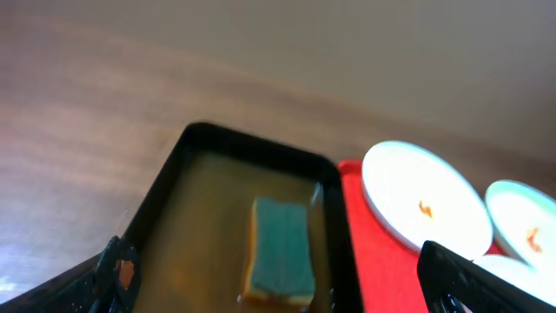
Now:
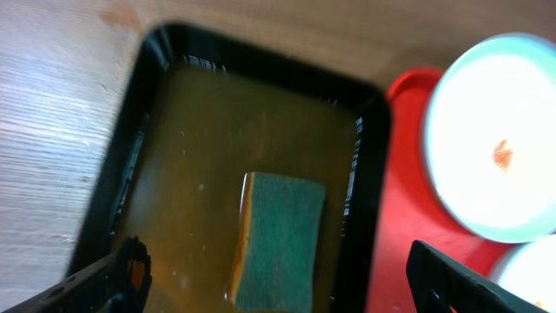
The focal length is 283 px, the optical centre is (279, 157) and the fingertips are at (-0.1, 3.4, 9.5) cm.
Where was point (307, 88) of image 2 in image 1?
[283, 166]
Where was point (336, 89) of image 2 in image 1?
[301, 165]
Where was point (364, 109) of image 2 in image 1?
[321, 176]
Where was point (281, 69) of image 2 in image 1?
[266, 152]
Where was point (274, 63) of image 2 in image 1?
[261, 148]
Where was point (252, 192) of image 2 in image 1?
[256, 208]
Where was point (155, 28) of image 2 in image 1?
[192, 123]
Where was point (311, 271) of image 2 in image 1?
[309, 260]
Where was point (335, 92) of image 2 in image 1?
[301, 167]
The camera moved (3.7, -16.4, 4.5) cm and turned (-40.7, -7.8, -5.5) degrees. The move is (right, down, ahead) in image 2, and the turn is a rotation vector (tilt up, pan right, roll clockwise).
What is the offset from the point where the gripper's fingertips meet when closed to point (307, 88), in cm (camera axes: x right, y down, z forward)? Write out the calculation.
Match in image 1: (283, 166)
Lens distortion: small
Without the rotation = (283, 166) rotated by (40.7, 7.8, 5.5) degrees = (341, -70)
Shift in y = -70 - 88 = -158 px
Pixels from centre = -70 - 157 = -227 px
Depth = (focal length × move down - pixels from centre × move ahead) / shift = (283 × (-16.4) - (-227) × 4.5) / (-158) = (-4641.2 - (-1021.5)) / (-158) = -3619.7 / (-158) = 22.9 cm
Right of the camera = (x - centre x) × depth / focal length = (307 - 279) × 22.9 / 283 = 2.3 cm
Down from the camera = (y - centre y) × depth / focal length = (88 - 157) × 22.9 / 283 = -5.6 cm
Offset = (right, down, depth) - fingertips = (2.3, -5.6, 22.9) - (-0.1, 3.4, 9.5) = (2.4, -9.0, 13.4) cm
Between the fingers? no
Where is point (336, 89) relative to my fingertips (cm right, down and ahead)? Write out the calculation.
Match in image 1: (301, 165)
Lens distortion: small
Without the rotation = (301, 165) rotated by (40.7, 7.8, 5.5) degrees = (365, -70)
Shift in y = -70 - 89 = -159 px
Pixels from centre = -70 - 157 = -227 px
Depth = (focal length × move down - pixels from centre × move ahead) / shift = (283 × (-16.4) - (-227) × 4.5) / (-159) = (-4641.2 - (-1021.5)) / (-159) = -3619.7 / (-159) = 22.8 cm
Right of the camera = (x - centre x) × depth / focal length = (336 - 279) × 22.8 / 283 = 4.6 cm
Down from the camera = (y - centre y) × depth / focal length = (89 - 157) × 22.8 / 283 = -5.5 cm
Offset = (right, down, depth) - fingertips = (4.6, -5.5, 22.8) - (-0.1, 3.4, 9.5) = (4.7, -8.9, 13.3) cm
Between the fingers? no
